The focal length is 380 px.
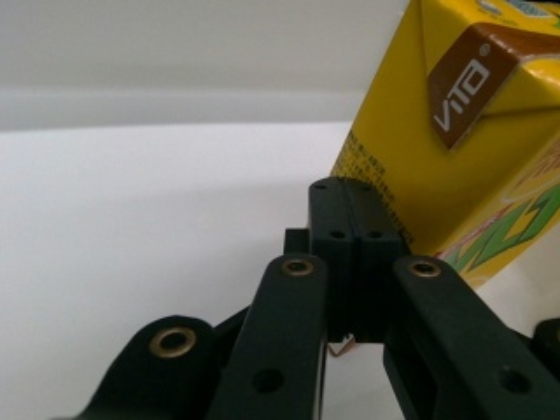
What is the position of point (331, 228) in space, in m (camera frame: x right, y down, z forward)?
(0.012, 0.004, 0.085)

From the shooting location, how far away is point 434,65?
0.08 metres

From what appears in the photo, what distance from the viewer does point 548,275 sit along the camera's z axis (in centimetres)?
16.0

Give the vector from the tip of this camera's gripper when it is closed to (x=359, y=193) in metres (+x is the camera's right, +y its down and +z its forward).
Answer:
(0.001, -0.006, -0.011)

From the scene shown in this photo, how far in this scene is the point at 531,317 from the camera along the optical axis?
0.520 feet

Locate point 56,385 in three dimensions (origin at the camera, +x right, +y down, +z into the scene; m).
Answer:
(-0.065, 0.051, 0.116)

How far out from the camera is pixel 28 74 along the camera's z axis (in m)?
0.18

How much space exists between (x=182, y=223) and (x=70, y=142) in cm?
6.5

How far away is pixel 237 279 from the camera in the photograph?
0.490 feet

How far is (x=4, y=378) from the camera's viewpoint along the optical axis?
0.377 ft

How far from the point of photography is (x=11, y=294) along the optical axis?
0.426ft

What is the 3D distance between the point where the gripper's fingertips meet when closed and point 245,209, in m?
0.07

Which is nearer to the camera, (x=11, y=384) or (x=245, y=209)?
(x=11, y=384)

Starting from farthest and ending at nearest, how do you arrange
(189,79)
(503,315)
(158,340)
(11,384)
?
(189,79)
(503,315)
(11,384)
(158,340)

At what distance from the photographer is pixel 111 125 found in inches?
7.41

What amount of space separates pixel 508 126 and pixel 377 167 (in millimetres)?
37

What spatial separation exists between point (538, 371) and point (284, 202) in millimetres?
138

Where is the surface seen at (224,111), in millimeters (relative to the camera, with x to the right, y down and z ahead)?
(-30, -54, 212)

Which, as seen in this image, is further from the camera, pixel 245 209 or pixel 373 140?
pixel 245 209

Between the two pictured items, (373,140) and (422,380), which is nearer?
(422,380)

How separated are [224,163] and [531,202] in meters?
0.14

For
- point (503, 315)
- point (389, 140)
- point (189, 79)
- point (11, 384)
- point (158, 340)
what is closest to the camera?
point (158, 340)

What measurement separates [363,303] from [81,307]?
0.10 meters

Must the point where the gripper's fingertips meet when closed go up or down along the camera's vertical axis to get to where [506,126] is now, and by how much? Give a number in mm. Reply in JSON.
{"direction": "up", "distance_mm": 18}

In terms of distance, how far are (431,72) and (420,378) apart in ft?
0.20

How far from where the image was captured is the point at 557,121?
0.200 feet

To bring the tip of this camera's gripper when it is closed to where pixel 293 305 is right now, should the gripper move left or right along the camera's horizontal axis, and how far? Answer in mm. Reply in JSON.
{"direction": "left", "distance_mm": 17}
